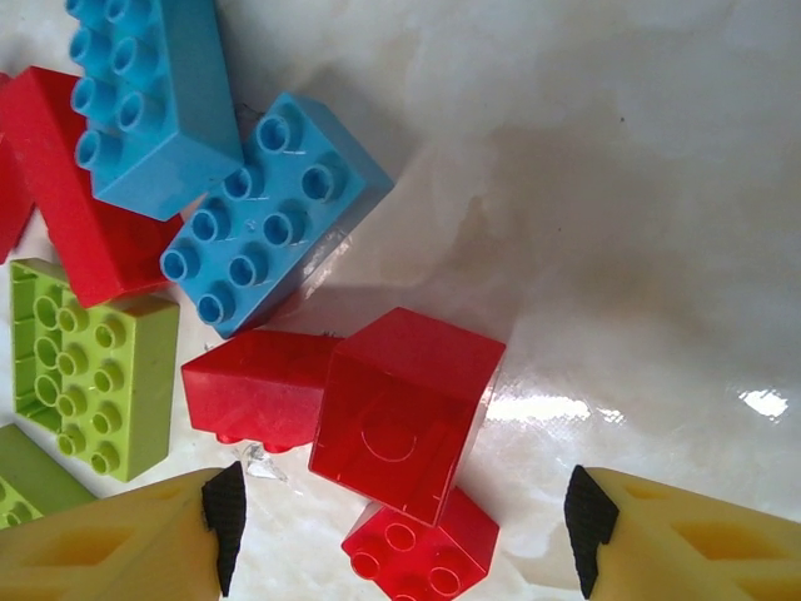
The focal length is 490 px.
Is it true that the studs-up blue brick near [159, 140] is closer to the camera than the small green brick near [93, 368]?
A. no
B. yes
B.
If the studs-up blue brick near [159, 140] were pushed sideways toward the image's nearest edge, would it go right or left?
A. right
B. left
B.
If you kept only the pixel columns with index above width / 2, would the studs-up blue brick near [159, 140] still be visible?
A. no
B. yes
A.
